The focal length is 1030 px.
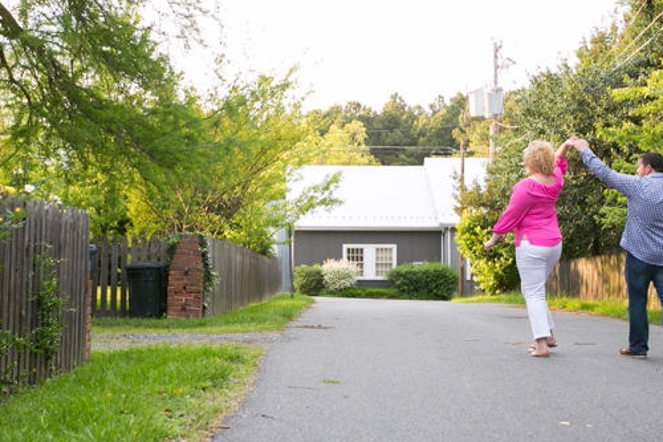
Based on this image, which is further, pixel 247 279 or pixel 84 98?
pixel 247 279

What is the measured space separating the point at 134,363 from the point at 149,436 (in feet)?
12.1

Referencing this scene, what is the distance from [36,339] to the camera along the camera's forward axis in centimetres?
764

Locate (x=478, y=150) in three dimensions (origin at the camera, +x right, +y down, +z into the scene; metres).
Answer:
(8.83, -4.26, 62.03)

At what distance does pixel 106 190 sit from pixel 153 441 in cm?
780

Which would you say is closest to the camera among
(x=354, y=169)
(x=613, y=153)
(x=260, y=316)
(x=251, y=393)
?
(x=251, y=393)

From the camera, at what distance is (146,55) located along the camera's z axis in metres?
11.1

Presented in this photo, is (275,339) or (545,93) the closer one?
(275,339)

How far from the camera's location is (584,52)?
28.5 metres

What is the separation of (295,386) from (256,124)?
11.8 metres

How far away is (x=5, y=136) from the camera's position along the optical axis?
1223cm

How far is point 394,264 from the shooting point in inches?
1833

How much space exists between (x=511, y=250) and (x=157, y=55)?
2158 centimetres

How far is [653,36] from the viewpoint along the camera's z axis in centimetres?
2593

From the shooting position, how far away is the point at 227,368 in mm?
8316

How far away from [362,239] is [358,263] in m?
1.13

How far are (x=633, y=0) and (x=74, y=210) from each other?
983 inches

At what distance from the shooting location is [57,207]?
8279mm

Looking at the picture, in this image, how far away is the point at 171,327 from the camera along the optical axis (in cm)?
1468

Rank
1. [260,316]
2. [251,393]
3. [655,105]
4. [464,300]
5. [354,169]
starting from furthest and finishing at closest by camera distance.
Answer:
[354,169] > [464,300] > [655,105] > [260,316] > [251,393]

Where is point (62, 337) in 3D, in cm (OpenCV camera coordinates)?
(-221, 95, 857)

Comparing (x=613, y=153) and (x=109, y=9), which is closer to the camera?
(x=109, y=9)

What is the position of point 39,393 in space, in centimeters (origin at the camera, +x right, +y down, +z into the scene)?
(-199, 116, 710)
